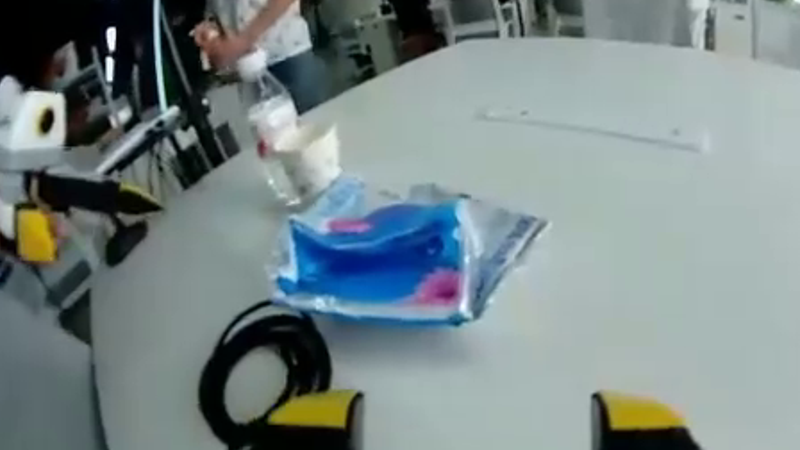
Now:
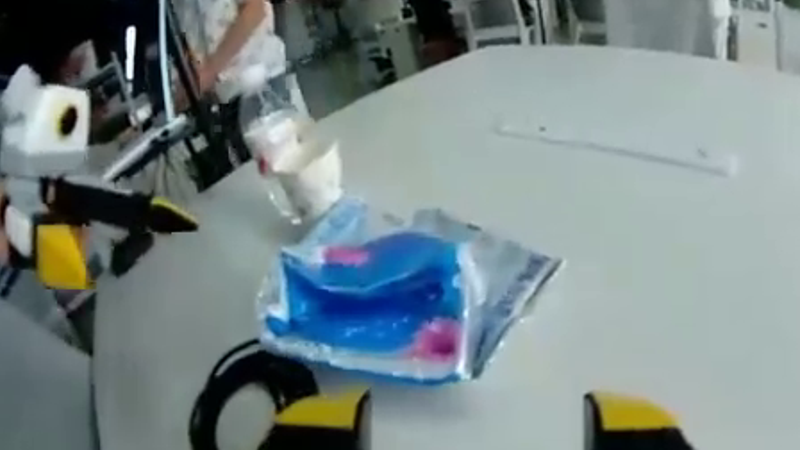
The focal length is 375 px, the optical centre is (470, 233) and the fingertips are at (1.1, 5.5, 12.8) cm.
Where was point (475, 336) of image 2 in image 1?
[475, 282]
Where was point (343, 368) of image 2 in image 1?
[352, 317]
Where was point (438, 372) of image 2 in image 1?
[441, 314]
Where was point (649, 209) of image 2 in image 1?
[627, 180]
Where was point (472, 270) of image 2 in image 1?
[470, 225]
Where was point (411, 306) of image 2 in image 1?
[413, 260]
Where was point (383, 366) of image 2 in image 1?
[389, 312]
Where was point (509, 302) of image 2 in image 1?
[503, 253]
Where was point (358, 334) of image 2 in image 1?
[364, 287]
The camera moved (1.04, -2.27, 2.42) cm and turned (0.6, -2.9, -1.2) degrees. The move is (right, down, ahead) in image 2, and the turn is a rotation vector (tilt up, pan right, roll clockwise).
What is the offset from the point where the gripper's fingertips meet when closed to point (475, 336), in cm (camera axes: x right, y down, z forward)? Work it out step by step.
In image 1: (475, 282)
Lens distortion: small
Corrected for the turn = (475, 282) rotated by (-0.6, 2.9, 1.2) degrees = (493, 286)
Parallax in y = 286 − 336 = -50 px
Pixels from centre = 286 − 233 = 53 px
Depth = (focal length × move down − pixels from centre × move ahead) ÷ parallax = (375 × (-2.27) − 53 × 2.42) ÷ (-50) = (-851.25 − 128.26) ÷ (-50) = -979.51 ÷ (-50) = 19.6 cm
Right of the camera ≈ 0.3 cm
Down from the camera ≈ 5.6 cm
From the fingertips = (right, down, depth) − fingertips = (0.3, 5.6, 19.6) − (1.1, 5.5, 12.8) = (-0.8, 0.1, 6.8) cm
Between the fingers? no
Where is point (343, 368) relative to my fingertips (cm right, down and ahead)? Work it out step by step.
In image 1: (352, 317)
Lens distortion: too large to triangulate
Depth ≈ 18.1 cm
Right of the camera ≈ -6.7 cm
Down from the camera ≈ 7.2 cm
From the fingertips = (right, down, depth) − fingertips = (-6.7, 7.2, 18.1) − (1.1, 5.5, 12.8) = (-7.8, 1.7, 5.3) cm
Between the fingers? no
